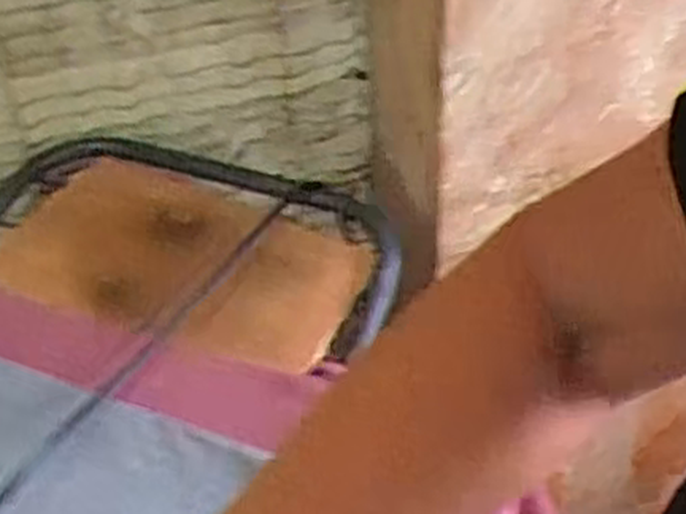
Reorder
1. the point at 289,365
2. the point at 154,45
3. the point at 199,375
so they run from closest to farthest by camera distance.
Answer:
the point at 199,375 < the point at 289,365 < the point at 154,45

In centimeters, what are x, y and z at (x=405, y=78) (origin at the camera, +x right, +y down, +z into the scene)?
(4.4, -12.5, 67.6)

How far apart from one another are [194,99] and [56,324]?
0.243 meters

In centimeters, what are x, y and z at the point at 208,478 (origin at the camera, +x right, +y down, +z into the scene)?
(-6.5, 10.8, 47.0)

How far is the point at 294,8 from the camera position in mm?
703

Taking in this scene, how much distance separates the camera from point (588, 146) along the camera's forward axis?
658 mm

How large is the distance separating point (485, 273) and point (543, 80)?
1.024 ft

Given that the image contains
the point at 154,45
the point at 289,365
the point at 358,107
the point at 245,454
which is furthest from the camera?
the point at 358,107

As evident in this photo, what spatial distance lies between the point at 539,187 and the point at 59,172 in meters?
0.344

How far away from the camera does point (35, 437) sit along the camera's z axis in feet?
1.589

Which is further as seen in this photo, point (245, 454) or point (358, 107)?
point (358, 107)

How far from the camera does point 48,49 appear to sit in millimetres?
670

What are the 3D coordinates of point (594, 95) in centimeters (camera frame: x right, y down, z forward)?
(16.4, -10.5, 63.6)

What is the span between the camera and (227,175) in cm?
69.9

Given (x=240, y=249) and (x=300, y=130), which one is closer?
(x=240, y=249)

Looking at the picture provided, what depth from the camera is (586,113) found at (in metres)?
0.641

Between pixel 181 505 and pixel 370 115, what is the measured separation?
398 millimetres

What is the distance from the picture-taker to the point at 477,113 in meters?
0.613

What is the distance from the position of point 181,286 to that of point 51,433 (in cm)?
16.1

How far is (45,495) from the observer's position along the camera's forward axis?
1.522 ft

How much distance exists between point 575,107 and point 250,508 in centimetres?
42.4

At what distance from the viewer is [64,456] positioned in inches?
18.87

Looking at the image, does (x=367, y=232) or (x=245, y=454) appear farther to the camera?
(x=367, y=232)
